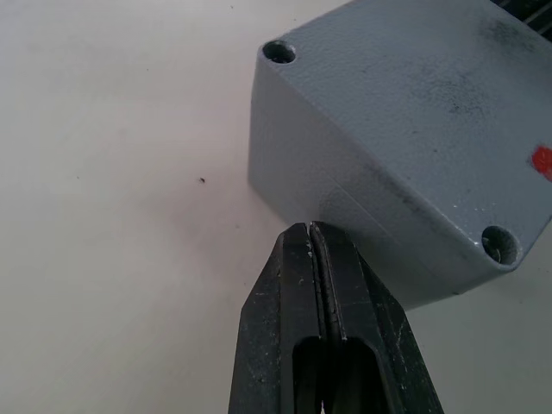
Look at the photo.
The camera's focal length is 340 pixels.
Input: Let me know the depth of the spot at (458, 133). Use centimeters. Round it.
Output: 7 cm
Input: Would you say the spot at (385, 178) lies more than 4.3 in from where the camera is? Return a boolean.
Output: false
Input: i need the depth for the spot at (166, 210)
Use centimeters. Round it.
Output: 12 cm
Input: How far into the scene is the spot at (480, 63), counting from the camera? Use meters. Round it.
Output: 0.09 m
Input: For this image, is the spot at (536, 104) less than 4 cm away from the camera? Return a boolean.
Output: false
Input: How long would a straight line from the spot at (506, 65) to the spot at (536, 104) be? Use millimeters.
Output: 14 mm
